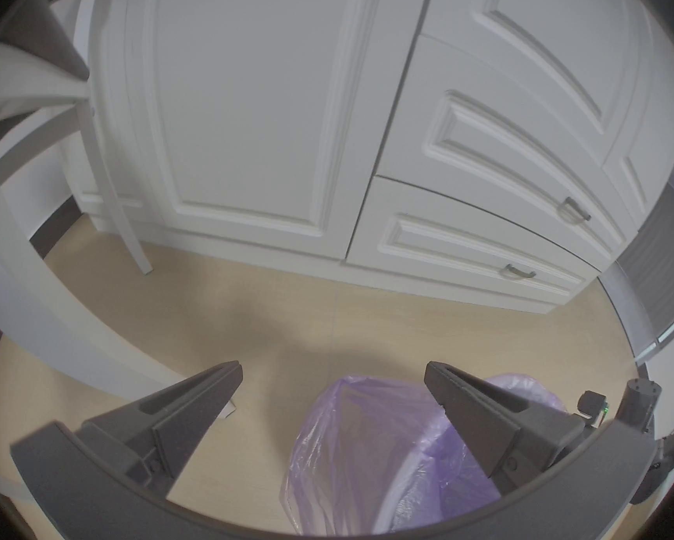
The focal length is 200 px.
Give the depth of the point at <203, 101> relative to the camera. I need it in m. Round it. 0.19 m
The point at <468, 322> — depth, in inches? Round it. 18 in
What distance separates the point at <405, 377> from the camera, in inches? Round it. 14 in
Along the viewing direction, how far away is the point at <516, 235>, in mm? 304 mm
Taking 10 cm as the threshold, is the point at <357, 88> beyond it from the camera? yes
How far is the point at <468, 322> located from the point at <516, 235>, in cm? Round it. 26 cm
